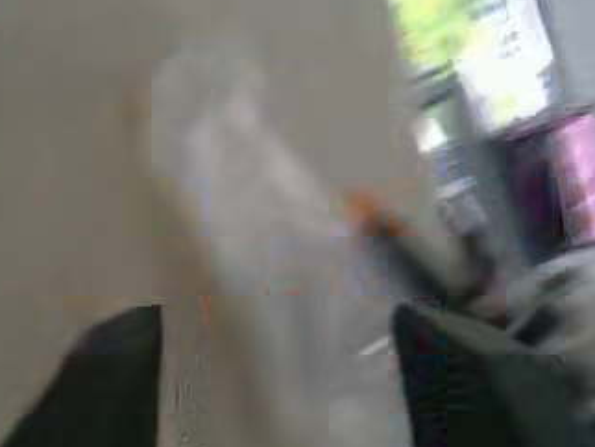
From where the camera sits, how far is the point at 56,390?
0.235 ft

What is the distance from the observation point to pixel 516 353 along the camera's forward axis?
8.2cm

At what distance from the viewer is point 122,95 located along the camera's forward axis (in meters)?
0.23

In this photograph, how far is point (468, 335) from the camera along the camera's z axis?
8.9 centimetres
